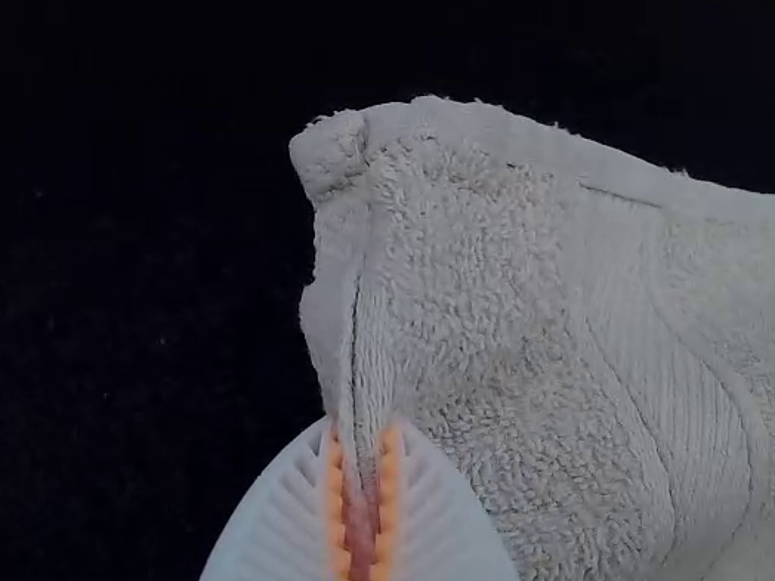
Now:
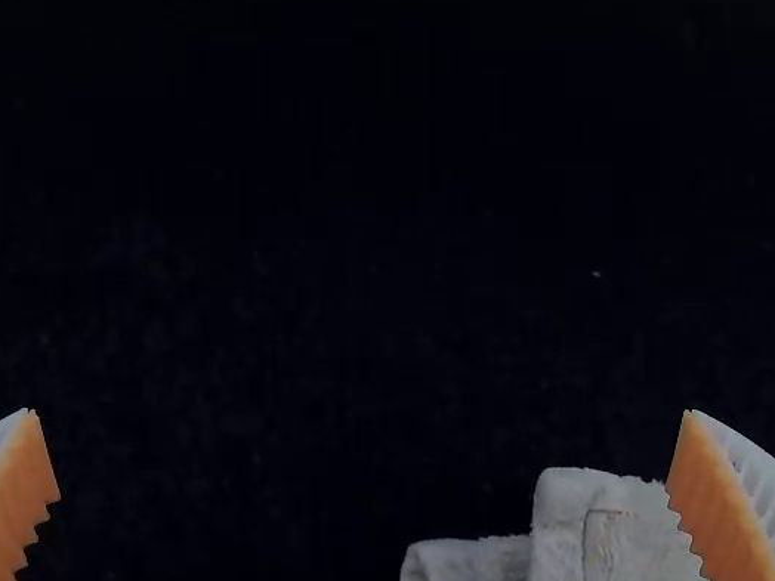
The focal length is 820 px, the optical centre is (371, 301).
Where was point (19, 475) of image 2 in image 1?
on the gripper
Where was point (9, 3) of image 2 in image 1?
out of view
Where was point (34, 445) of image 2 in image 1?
on the gripper
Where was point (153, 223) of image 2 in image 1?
out of view
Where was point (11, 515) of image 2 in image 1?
on the gripper
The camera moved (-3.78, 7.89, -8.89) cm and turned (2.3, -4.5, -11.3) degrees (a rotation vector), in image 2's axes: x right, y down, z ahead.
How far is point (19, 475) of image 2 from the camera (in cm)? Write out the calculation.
Same point in image 1: it moves with the camera, so can't triangulate
Depth: about 10.0 cm
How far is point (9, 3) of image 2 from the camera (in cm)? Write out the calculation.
Same point in image 1: out of view, so can't triangulate
Depth: about 28.0 cm
